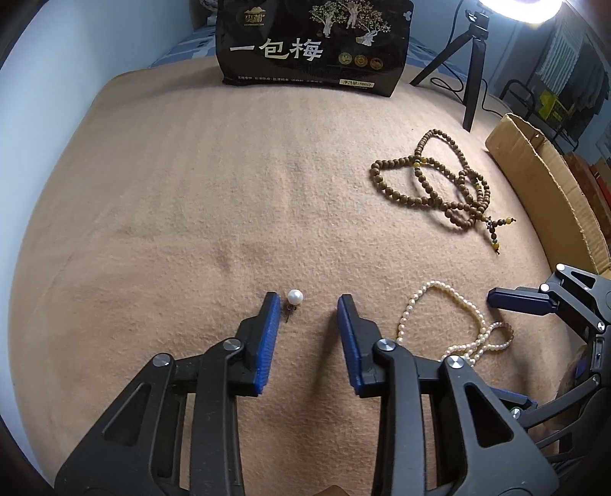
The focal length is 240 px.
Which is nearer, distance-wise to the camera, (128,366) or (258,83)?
(128,366)

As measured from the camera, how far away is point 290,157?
0.593 ft

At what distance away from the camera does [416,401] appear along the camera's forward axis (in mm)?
49

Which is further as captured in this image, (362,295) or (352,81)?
(352,81)

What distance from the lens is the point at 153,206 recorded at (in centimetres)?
14.7

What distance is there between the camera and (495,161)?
0.228 metres

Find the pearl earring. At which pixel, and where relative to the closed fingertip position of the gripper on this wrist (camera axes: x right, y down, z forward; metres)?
(294,298), offset (-0.006, -0.004, -0.007)

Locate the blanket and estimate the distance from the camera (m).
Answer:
(191,191), 0.156 m

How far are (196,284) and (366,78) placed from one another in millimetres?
294

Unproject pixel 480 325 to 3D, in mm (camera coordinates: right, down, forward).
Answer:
(124, 61, 126)

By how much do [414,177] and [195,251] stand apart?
0.182 meters

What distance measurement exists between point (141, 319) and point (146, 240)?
0.176ft

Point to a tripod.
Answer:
(474, 66)

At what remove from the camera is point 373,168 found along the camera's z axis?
175 mm

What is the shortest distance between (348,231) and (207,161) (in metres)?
0.123

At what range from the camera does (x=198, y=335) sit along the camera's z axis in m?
0.112

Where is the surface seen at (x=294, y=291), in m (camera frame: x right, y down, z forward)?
(-0.006, 0.027, 0.124)

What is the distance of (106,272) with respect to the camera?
0.389 ft

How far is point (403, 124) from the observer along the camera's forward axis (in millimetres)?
229

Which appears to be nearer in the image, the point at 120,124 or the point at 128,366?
the point at 128,366
